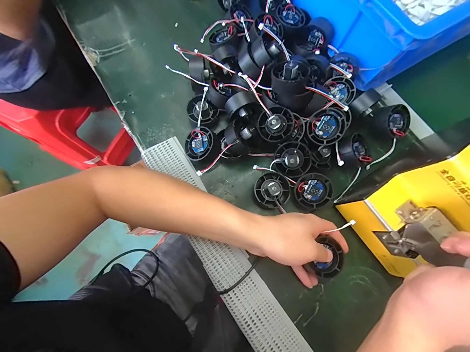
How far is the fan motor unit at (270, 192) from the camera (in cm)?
30.2
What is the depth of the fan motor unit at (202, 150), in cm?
31.2
